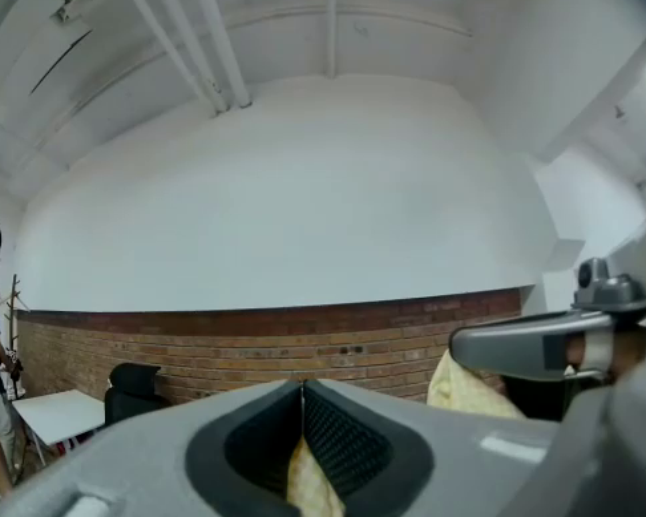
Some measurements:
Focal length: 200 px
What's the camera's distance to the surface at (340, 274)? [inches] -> 33.8
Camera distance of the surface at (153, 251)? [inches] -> 34.7
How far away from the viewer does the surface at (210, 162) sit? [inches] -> 40.5
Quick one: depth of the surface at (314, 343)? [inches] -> 35.1
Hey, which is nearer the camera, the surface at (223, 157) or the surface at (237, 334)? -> surface at (237, 334)
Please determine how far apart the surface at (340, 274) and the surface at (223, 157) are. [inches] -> 36.9
